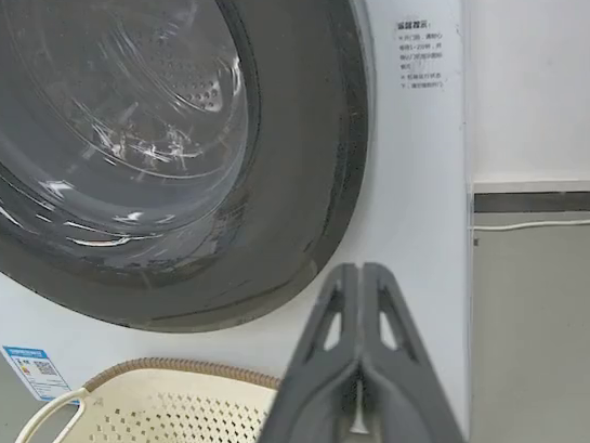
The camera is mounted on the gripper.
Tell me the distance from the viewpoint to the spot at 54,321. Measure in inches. Roughly 26.0 inches
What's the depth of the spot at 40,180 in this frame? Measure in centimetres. Roughly 55.8 centimetres
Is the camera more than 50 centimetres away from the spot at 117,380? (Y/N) Y
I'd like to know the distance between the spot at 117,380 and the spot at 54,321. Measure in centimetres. Roughly 11.1 centimetres
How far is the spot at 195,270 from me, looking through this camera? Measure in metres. Roughly 0.484 metres
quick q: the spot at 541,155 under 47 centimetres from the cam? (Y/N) N
